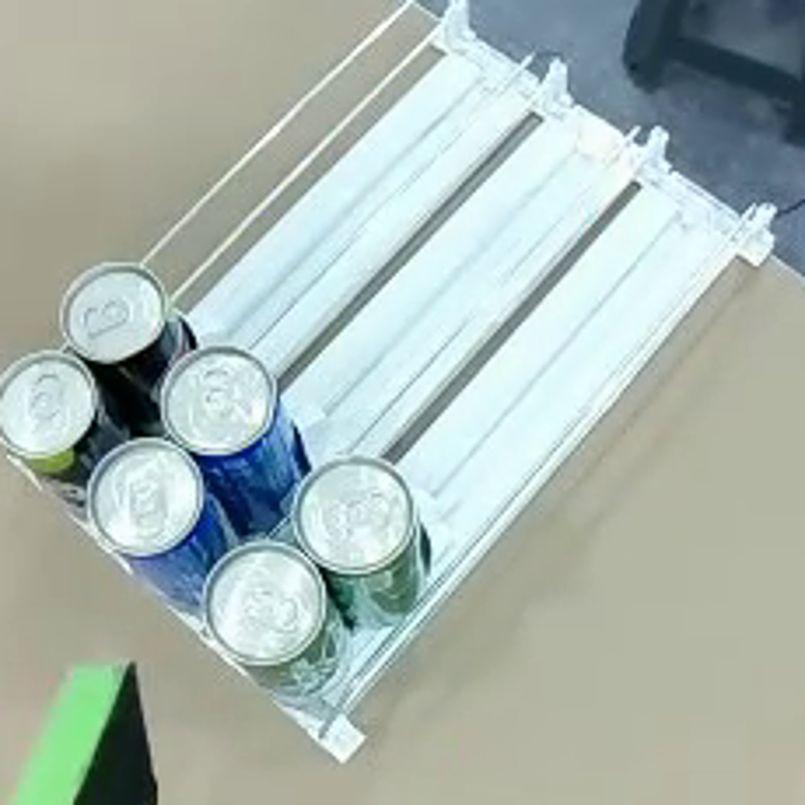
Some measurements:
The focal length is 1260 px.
In the real world, how wide is the green can @ column 362, row 530, in cm?

4.8

What's the as-the-crow-flies distance from the blue beverage can @ column 152, row 512 to the green can @ column 362, row 530, in cm?

9.0

Estimate how far from the lens the green can @ column 362, row 530 is. Answer in cm.

52.0

